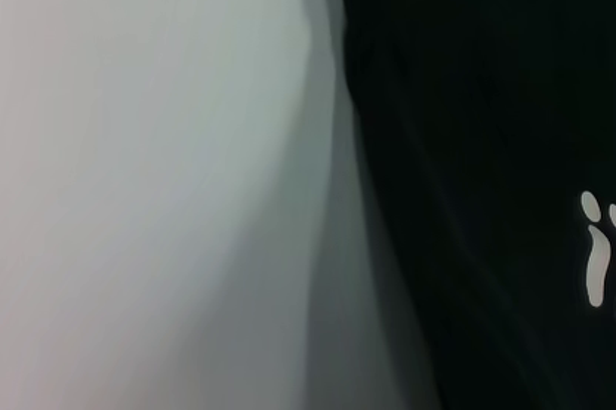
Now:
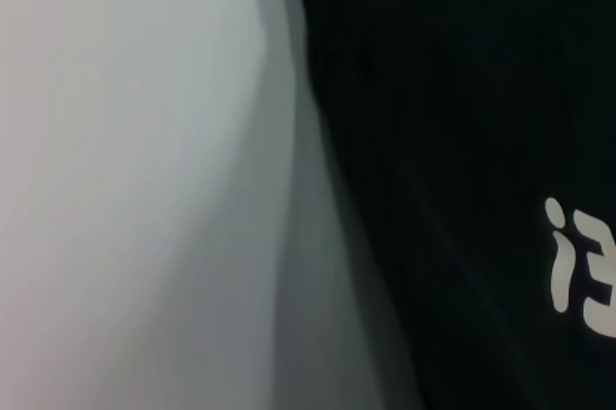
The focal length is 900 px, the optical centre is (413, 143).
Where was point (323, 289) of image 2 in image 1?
[362, 279]
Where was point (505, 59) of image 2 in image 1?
[542, 54]
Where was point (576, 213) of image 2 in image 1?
[612, 208]
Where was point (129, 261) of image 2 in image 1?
[177, 248]
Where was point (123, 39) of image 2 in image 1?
[172, 31]
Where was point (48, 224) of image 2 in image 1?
[100, 211]
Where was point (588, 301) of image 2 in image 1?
out of view
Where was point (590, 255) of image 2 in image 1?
out of view
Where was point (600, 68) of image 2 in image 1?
out of view
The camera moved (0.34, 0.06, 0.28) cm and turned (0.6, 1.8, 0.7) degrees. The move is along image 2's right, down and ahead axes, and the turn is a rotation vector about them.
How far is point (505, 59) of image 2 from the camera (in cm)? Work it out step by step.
Same point in image 1: (542, 54)
Lens distortion: small
Without the rotation = (542, 54) rotated by (-0.6, -1.8, -0.7) degrees = (512, 62)
Disparity in x = 512 - 505 = 7 px, too small to triangulate
Depth ≈ 38.1 cm
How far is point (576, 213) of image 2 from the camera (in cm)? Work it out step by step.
Same point in image 1: (612, 208)
Lens distortion: small
Without the rotation = (612, 208) rotated by (-0.6, -1.8, -0.7) degrees = (584, 215)
Disparity in x = 584 - 576 = 8 px, too small to triangulate
Depth ≈ 38.4 cm
